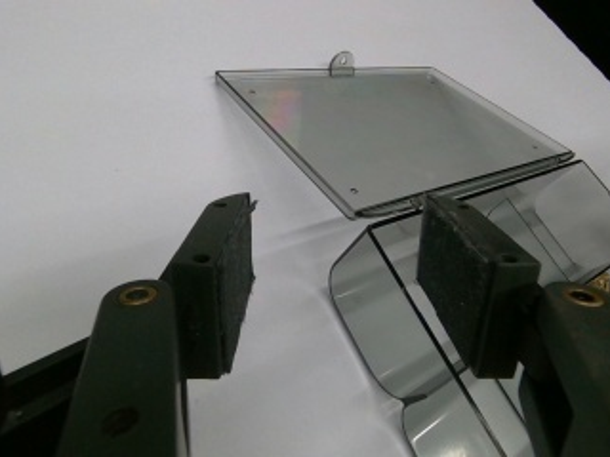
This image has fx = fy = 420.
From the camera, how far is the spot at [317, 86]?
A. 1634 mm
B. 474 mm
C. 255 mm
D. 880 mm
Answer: C
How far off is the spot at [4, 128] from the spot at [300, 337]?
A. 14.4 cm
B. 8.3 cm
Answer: A
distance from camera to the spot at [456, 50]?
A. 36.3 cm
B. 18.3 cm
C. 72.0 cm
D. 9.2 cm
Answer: A
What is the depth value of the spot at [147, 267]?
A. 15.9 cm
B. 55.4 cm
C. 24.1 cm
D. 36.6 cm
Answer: A
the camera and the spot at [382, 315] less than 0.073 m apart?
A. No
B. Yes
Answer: A
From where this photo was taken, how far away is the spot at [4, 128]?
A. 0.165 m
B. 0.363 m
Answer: A
